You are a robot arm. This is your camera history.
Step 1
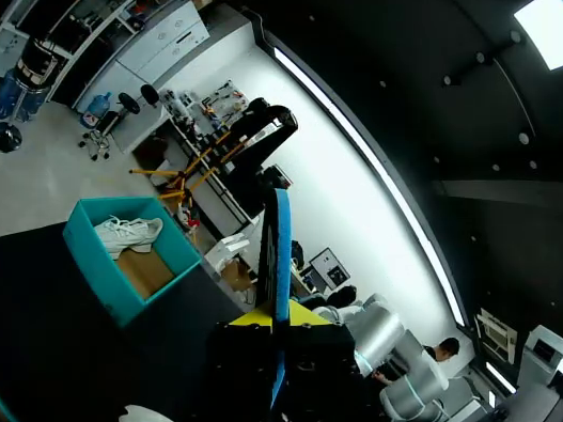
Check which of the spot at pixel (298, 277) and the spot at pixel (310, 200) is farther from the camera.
The spot at pixel (310, 200)
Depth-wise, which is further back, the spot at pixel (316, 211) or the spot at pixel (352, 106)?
The spot at pixel (316, 211)
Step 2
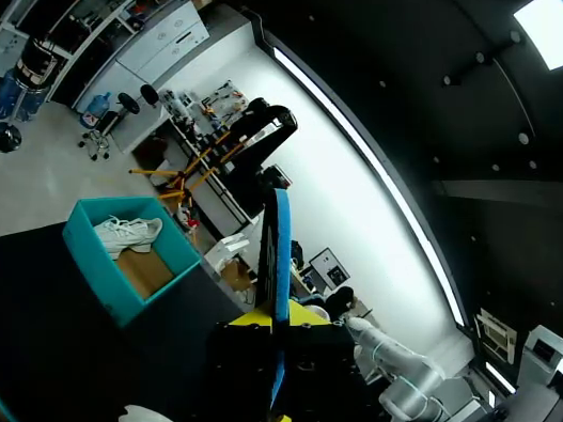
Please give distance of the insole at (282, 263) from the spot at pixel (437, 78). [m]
2.64 metres
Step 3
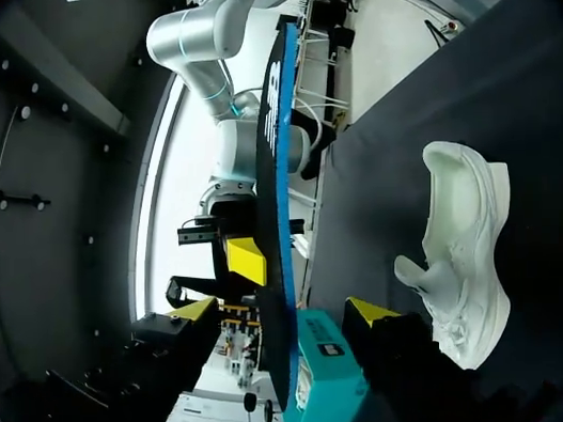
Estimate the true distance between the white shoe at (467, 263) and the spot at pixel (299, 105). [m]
3.14 metres
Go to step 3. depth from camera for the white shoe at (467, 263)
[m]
0.15 metres
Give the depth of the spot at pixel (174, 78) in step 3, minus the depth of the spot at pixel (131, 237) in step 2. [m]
2.09 metres
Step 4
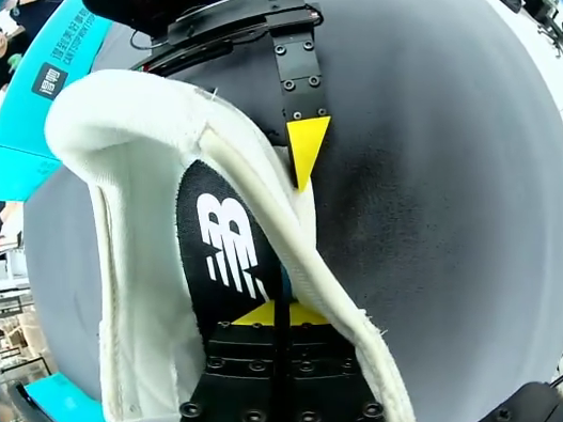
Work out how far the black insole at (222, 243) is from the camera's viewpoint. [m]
0.11 metres
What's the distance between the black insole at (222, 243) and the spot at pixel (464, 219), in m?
0.15 metres
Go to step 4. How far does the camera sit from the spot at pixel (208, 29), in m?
0.08 metres
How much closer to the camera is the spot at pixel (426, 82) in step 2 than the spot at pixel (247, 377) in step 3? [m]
0.81 metres
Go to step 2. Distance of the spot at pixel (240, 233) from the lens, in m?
3.05 metres
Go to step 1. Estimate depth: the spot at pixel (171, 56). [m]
2.18 metres
